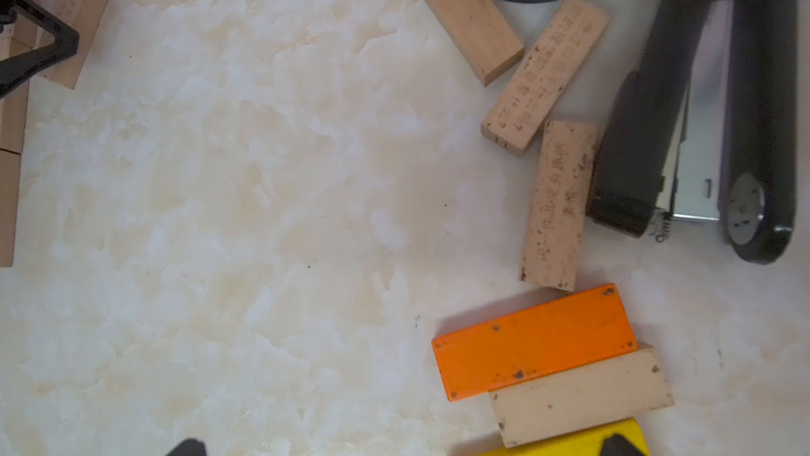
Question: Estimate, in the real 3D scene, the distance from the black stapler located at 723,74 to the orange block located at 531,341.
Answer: around 137 mm

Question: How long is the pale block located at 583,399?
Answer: around 75 mm

